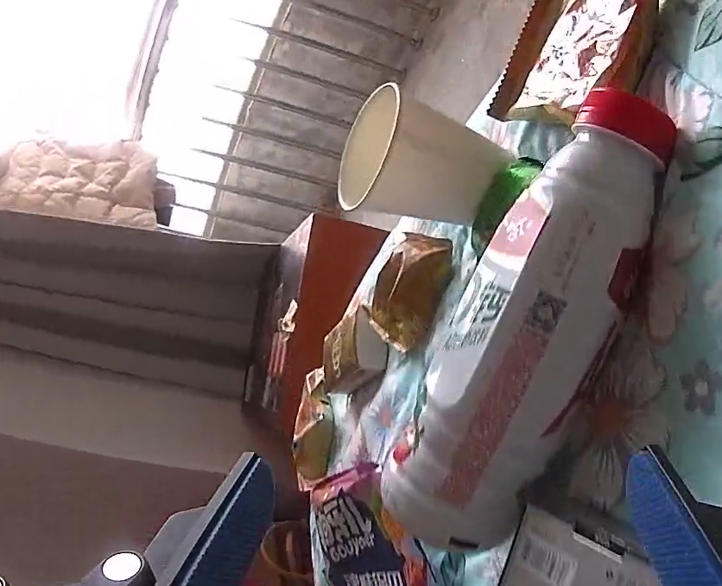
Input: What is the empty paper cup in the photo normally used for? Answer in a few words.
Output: Holding drinks
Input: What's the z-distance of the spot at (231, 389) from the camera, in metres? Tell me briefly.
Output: Maybe 1.50 m.
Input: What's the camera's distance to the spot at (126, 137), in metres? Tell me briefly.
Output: Around 2.06 m.
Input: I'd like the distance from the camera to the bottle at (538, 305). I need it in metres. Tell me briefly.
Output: Roughly 0.18 m.
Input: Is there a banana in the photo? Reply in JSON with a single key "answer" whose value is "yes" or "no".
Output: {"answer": "no"}
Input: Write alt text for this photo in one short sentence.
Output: A tilted view of a white bottle with a red cap, a paper cup and packaged snacks on a floral tablecloth.
